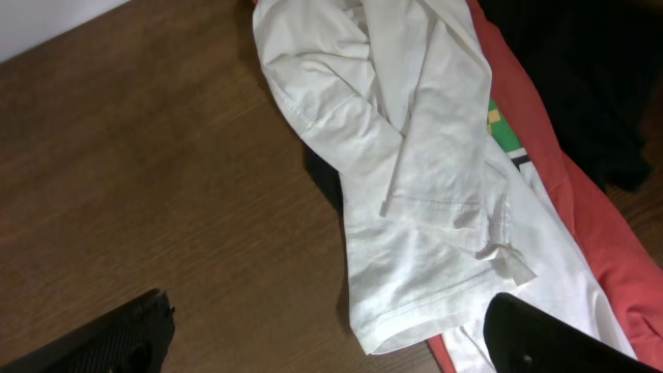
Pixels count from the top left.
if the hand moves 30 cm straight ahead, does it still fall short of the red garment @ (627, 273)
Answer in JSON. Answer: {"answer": false}
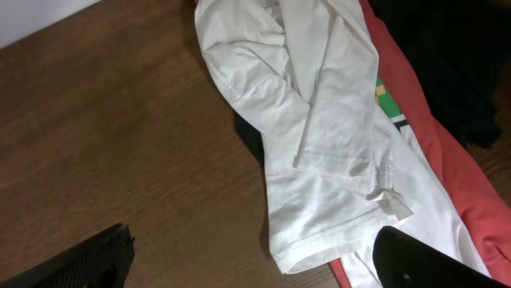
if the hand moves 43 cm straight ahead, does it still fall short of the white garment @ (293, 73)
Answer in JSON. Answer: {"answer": false}
